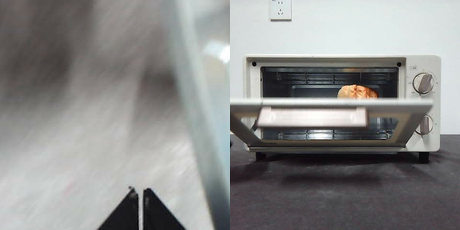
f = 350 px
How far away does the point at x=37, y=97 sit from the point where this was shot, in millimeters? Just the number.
148
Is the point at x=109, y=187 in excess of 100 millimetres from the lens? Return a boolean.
true
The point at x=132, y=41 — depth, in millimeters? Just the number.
189
